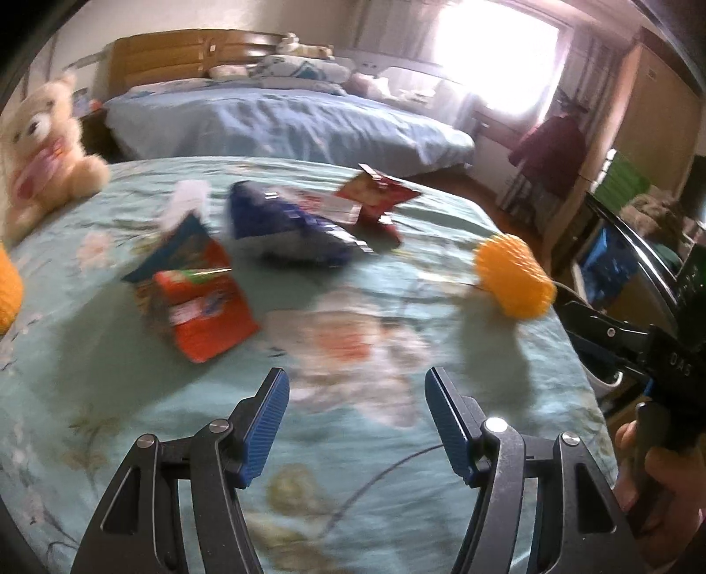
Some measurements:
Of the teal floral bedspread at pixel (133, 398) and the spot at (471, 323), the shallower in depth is the teal floral bedspread at pixel (133, 398).
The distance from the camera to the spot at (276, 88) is 119 cm.
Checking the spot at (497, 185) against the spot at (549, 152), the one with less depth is the spot at (549, 152).
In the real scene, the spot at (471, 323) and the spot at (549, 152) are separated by 198 cm, point to point.
